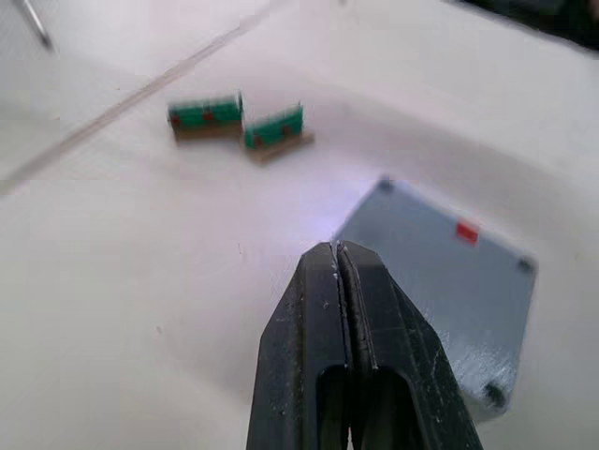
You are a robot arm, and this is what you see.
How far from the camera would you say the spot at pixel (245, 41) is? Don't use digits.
thirty-two centimetres
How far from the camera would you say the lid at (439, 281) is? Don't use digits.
fourteen centimetres
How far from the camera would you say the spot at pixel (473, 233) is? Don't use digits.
fifteen centimetres
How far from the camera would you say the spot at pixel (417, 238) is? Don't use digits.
fifteen centimetres
